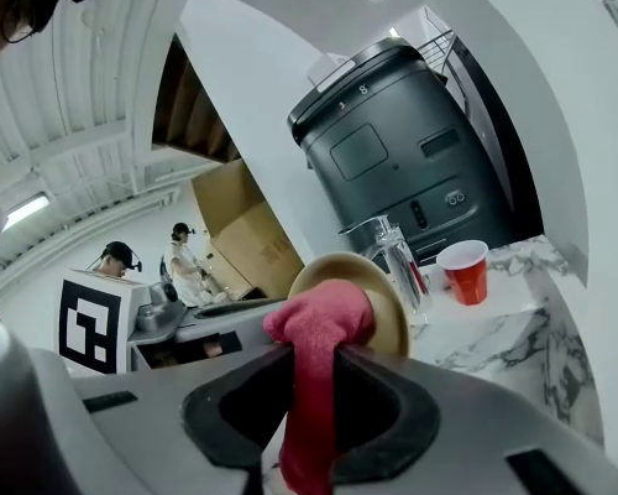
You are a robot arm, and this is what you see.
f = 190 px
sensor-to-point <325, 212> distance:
88.7 cm
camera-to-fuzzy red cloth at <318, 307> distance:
10.2 cm
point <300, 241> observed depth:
81.0 cm
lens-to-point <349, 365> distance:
8.2 cm
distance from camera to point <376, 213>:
56.8 cm
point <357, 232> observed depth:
64.0 cm
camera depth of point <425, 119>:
40.3 cm
